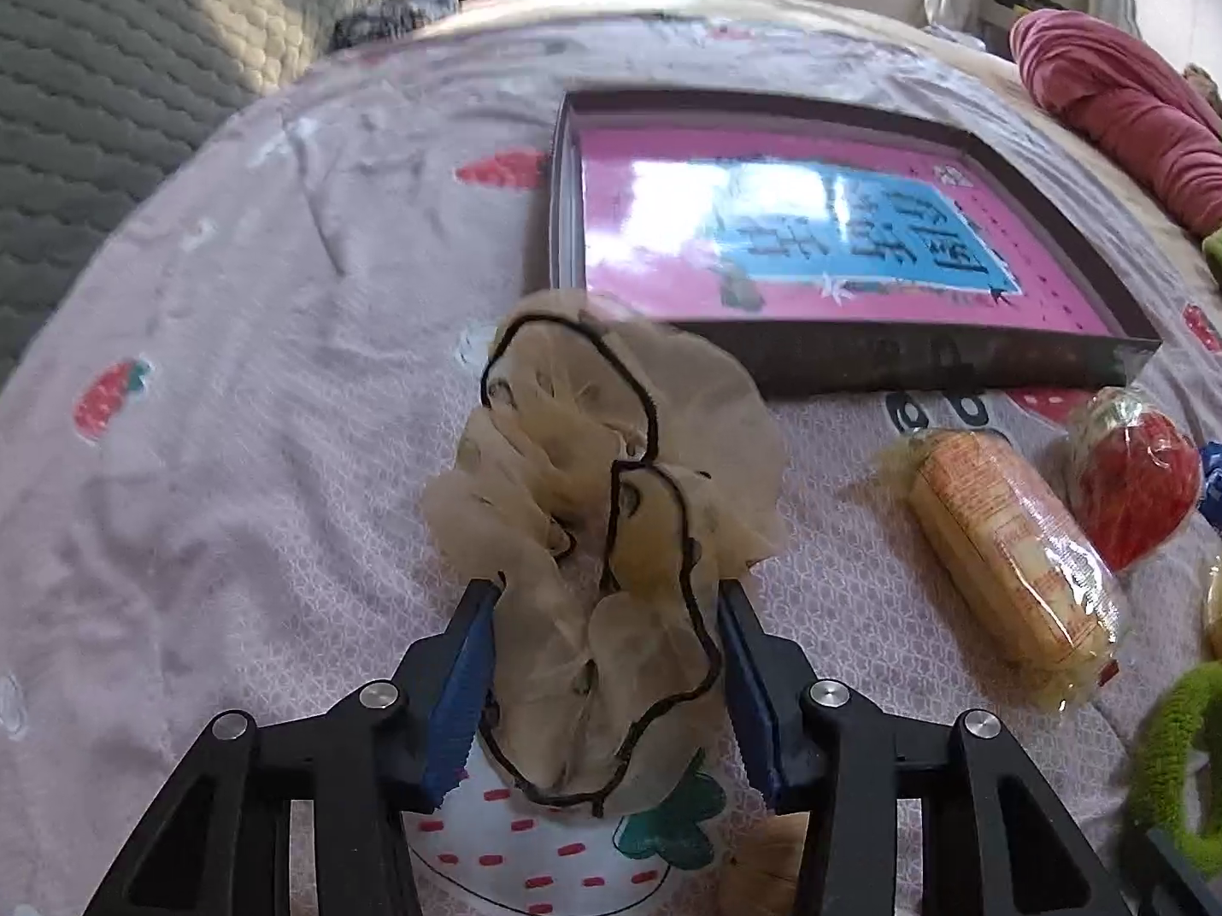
**Quick one: is the beige sheer scrunchie under 1.3 in wide? Answer in JSON.**
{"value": false}

**Camera-to-beige sheer scrunchie range? Use inches. Answer in JSON.**
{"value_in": 4.5}

